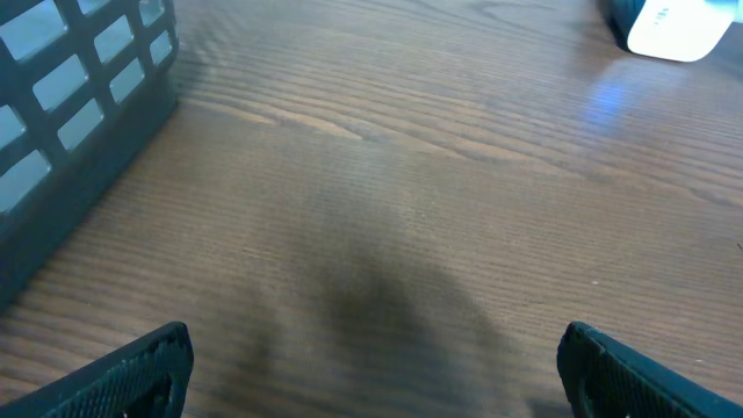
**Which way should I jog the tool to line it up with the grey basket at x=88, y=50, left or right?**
Left.

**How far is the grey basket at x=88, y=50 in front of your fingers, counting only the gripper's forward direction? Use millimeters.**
100 millimeters ahead.

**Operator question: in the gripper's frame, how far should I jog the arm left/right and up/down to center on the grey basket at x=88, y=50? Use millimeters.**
It's 121 millimeters left and 63 millimeters up in the gripper's frame.

